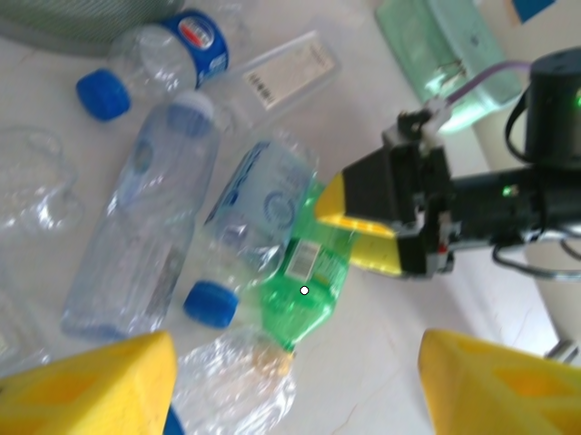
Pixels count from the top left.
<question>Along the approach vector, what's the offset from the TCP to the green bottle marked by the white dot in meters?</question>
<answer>roughly 0.138 m</answer>
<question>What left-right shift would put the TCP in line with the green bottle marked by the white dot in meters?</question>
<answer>0.007 m right</answer>
